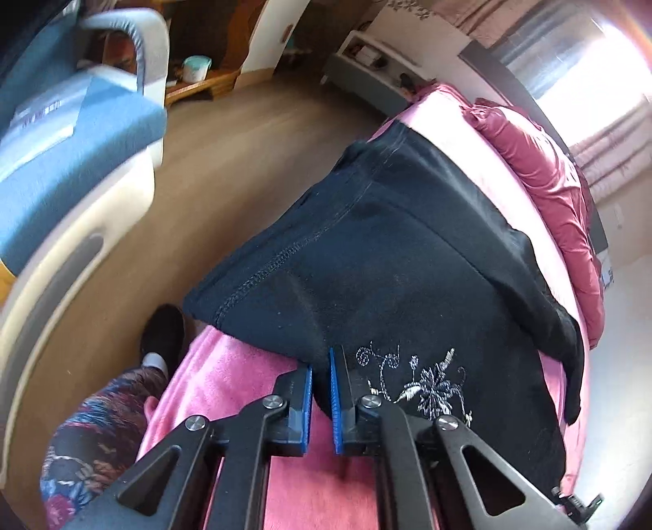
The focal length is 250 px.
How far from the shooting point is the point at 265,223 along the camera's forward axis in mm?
682

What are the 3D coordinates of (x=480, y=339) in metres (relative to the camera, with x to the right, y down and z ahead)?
(0.137, 0.047, 0.180)

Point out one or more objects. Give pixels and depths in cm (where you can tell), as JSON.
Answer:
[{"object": "bunched dark-red quilt", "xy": [546, 163]}, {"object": "black pants", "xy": [387, 253], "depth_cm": 17.5}, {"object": "wooden floor", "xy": [245, 135], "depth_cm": 77.5}]

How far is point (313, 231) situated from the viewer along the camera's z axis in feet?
0.56

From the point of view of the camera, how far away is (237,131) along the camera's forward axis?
769mm

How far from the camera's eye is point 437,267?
7.28 inches

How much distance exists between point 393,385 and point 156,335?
18.60 inches

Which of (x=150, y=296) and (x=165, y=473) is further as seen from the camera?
(x=150, y=296)

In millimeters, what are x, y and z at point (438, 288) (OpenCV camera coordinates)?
(90, 3, 177)

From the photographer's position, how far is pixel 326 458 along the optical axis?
0.371 ft

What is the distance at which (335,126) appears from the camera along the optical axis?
102.4 centimetres

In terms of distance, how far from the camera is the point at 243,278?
14.1 centimetres

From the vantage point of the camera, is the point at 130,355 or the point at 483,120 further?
the point at 483,120

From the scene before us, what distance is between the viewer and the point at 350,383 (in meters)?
0.09

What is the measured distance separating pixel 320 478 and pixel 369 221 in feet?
0.58

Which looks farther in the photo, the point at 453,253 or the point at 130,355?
the point at 130,355

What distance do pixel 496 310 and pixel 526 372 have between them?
101mm

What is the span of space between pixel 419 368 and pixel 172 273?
57.0cm
